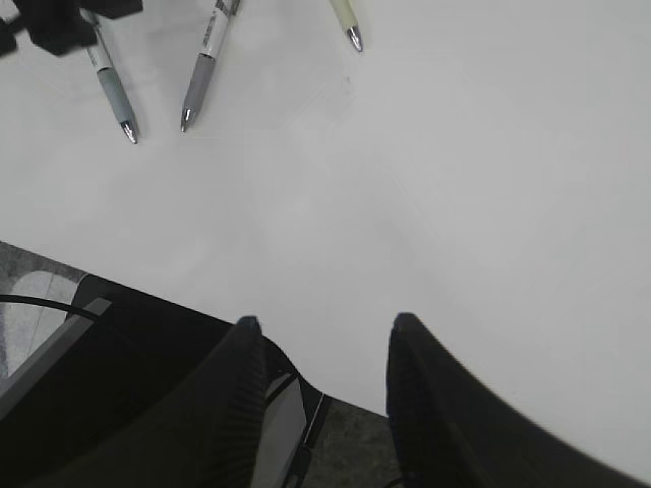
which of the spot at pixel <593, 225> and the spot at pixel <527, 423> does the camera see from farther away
spot at pixel <593, 225>

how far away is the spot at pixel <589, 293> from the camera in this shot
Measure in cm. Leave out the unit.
34.4

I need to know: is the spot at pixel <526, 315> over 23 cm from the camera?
yes

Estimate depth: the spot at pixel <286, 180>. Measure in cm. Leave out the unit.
35.6

